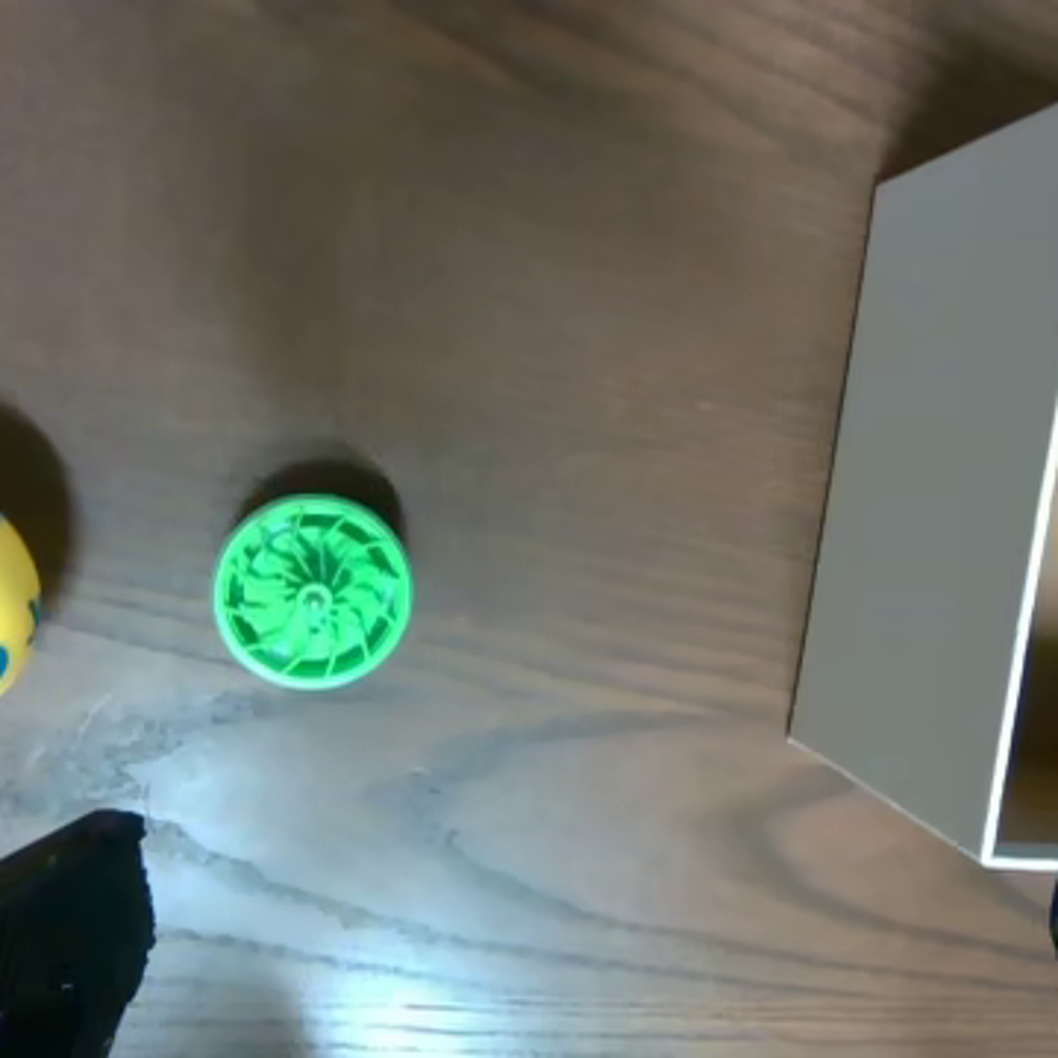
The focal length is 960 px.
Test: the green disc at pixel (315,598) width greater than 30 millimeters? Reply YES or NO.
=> YES
